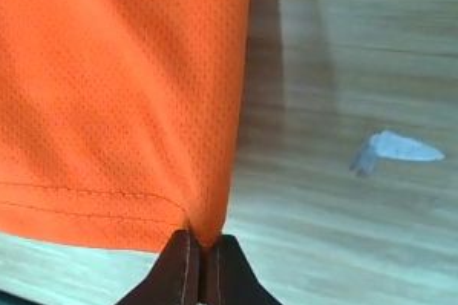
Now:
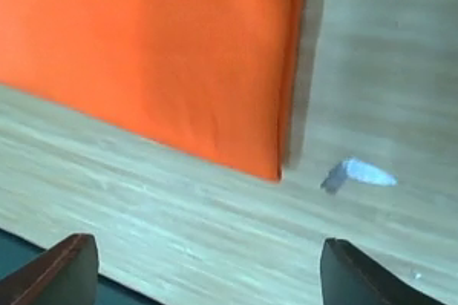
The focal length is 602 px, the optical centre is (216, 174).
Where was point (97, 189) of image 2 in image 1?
hidden
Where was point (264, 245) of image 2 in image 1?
[267, 254]
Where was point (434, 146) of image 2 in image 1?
out of view
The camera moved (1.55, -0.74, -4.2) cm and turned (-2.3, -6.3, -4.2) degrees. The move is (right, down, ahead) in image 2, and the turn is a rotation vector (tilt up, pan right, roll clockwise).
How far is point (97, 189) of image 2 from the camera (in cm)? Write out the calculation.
Same point in image 1: hidden, so can't triangulate
Depth by eye ≈ 25.8 cm
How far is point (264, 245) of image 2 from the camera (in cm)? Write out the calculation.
Same point in image 1: (267, 254)
Lens distortion: small
Without the rotation = (267, 254) rotated by (2.3, 6.3, 4.2) degrees = (329, 237)
Parallax in x = 329 - 264 = 65 px
Pixels from centre = 329 - 216 = 113 px
Depth = (focal length * move right - pixels from centre * move ahead) / parallax = (602 * 1.55 - 113 * (-4.2)) / 65 = (933.1 - (-474.6)) / 65 = 1407.7 / 65 = 21.7 cm
